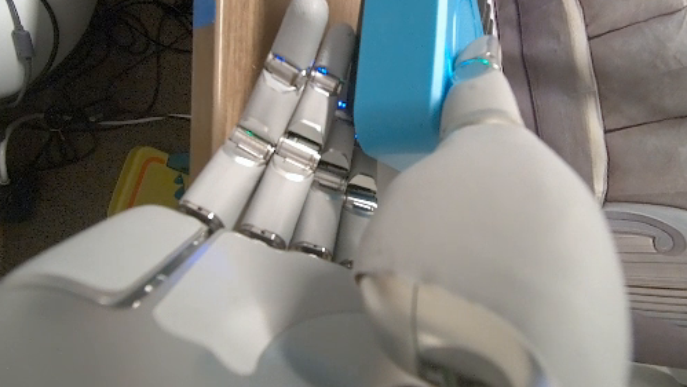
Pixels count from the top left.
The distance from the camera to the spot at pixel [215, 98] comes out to 166 mm.
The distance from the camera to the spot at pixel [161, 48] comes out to 959 mm.
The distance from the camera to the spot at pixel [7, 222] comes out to 730 mm.
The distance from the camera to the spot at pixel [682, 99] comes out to 549 mm.
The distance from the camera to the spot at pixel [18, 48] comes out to 491 mm.
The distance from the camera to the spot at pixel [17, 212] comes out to 741 mm.
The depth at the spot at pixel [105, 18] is 860 mm.
